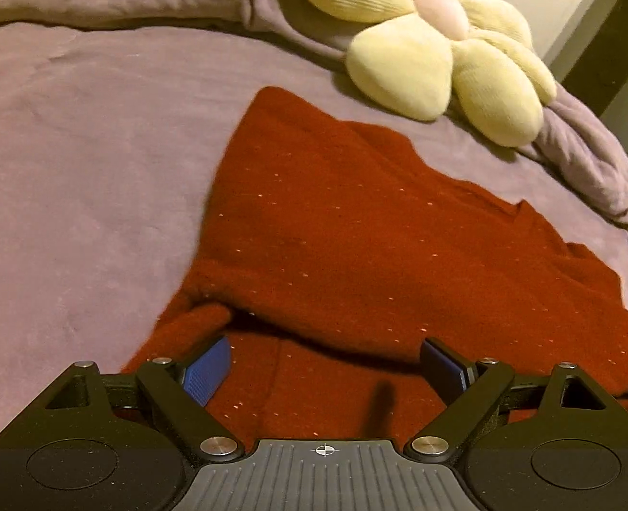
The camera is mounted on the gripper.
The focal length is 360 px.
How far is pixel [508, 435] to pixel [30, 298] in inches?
8.2 inches.
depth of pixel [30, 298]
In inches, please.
5.7 inches.
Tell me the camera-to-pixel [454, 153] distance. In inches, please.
16.9 inches.
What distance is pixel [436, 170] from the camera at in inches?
14.9 inches.
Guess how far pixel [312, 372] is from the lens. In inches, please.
6.3 inches.
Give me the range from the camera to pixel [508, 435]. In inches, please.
2.3 inches.
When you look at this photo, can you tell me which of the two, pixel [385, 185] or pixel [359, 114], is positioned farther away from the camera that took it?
Pixel [359, 114].
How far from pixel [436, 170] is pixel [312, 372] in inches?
11.8 inches.
